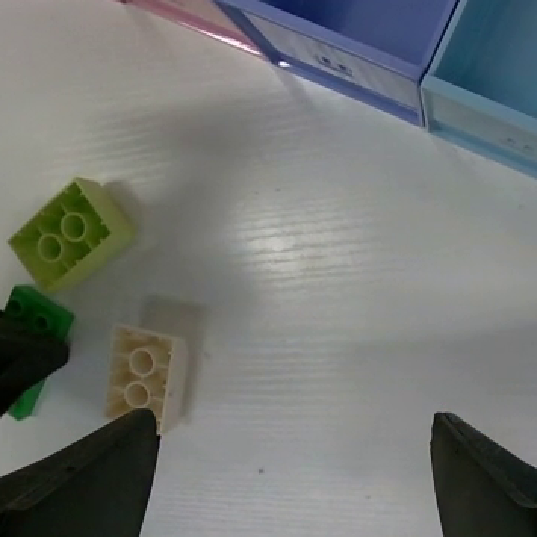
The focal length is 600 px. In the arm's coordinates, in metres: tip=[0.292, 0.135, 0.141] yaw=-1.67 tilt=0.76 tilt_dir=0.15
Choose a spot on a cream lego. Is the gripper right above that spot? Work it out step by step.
Cream lego: pixel (145, 371)
Spot straight below the gripper: (368, 353)
Error right in the image ≈ -0.100 m
Error up in the image ≈ -0.008 m
Image right, in the arm's axes = (cos(yaw), sin(yaw)) = (cos(-1.67), sin(-1.67)) = (-0.099, -0.995)
Image up, in the arm's axes = (-sin(yaw), cos(yaw)) = (0.995, -0.099)
Move = error right · image right + error up · image up = -0.100 · (-0.099, -0.995) + (-0.008) · (0.995, -0.099) = (0.002, 0.100) m
Goal = tip + move = (0.292, 0.135) + (0.002, 0.100) = (0.294, 0.235) m
Distance to move = √(0.002² + 0.100²) = 0.100 m
Lined up (within 0.02 m)? 0.100 ≥ 0.02, so no
